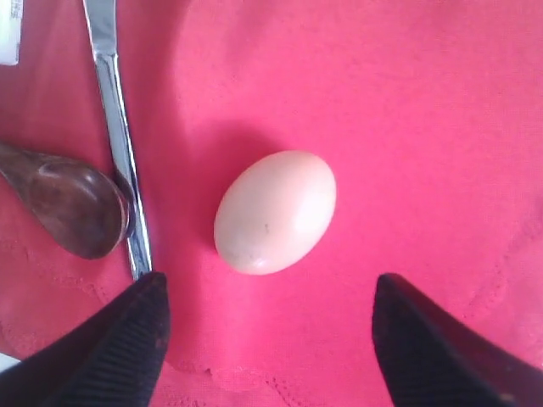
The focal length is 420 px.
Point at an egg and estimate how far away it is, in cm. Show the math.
Position in the image: (276, 209)
Endpoints: (226, 262), (325, 162)
Size in the image = √((325 - 226)² + (262 - 162)²) = 141 px
Actual size ≈ 5.7 cm
Depth = focal length × actual size / size in the image = 420 × 5.7 / 141 = 17.0 cm
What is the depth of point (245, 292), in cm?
20.1
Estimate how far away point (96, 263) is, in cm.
20.8
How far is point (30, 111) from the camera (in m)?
0.19
